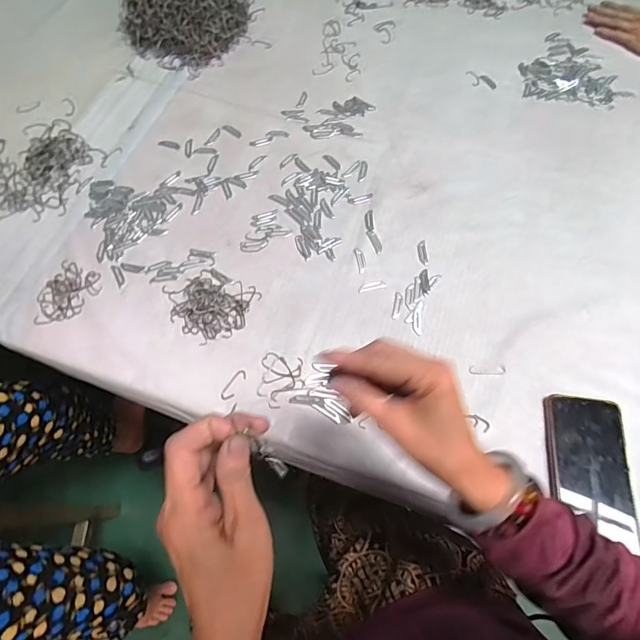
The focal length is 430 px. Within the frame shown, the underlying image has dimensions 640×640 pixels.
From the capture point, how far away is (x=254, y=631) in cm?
23.0

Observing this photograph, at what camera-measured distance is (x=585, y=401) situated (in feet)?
1.561

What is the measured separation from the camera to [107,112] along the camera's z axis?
0.668 metres

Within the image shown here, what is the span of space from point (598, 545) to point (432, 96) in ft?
2.110

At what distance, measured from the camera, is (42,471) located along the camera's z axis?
1228mm

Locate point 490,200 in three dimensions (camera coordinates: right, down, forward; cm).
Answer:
(23.7, -16.6, 59.4)

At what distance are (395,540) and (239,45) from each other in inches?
31.88

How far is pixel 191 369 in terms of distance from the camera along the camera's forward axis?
498 mm

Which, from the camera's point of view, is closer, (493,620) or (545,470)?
(493,620)

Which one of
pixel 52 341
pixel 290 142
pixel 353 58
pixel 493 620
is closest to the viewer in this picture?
pixel 493 620

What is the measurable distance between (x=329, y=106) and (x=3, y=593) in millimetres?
806

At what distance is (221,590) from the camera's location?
22.4 centimetres

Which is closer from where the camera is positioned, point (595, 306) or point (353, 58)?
point (595, 306)

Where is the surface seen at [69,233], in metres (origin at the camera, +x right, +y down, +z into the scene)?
(-0.337, -0.117, 0.576)

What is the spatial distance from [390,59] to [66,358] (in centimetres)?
67.4

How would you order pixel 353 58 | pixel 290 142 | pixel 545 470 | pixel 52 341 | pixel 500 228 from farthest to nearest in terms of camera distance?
1. pixel 353 58
2. pixel 290 142
3. pixel 500 228
4. pixel 52 341
5. pixel 545 470

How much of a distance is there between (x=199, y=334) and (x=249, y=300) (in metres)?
0.073

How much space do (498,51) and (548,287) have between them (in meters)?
0.448

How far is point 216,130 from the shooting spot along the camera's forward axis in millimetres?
649

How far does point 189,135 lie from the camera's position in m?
0.646

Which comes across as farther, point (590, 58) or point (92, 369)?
point (590, 58)

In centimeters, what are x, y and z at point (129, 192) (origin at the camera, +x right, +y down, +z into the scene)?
(-26.8, -18.0, 60.2)

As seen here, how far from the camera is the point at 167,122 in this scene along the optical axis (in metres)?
0.657
